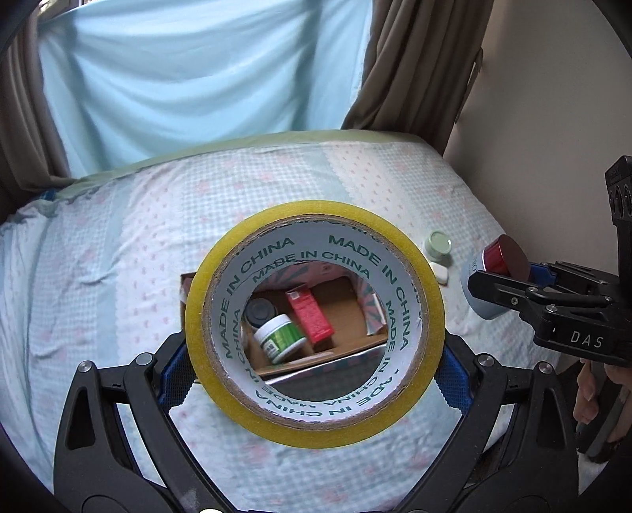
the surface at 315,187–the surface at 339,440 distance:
60.7cm
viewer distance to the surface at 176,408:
29.3cm
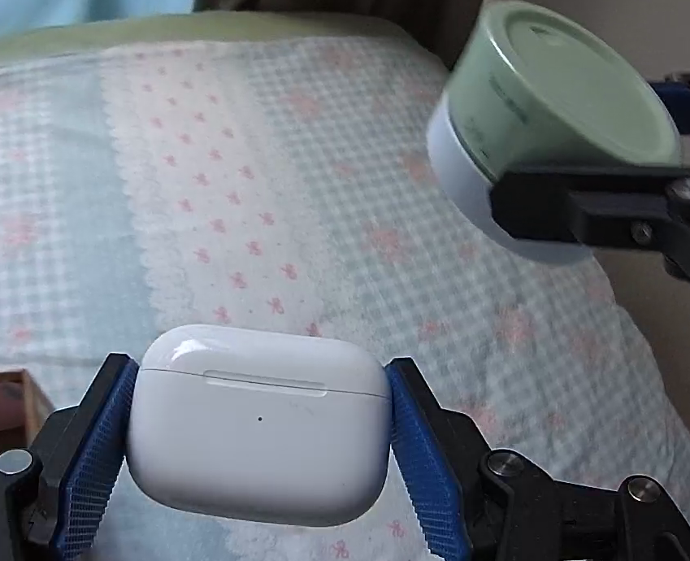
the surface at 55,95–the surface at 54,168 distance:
11.8cm
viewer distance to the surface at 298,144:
54.3cm
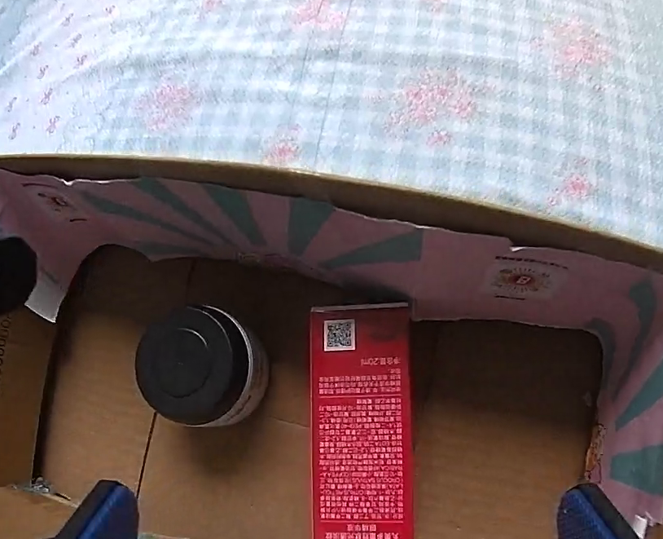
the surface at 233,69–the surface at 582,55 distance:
22.4cm
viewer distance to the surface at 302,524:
21.6cm
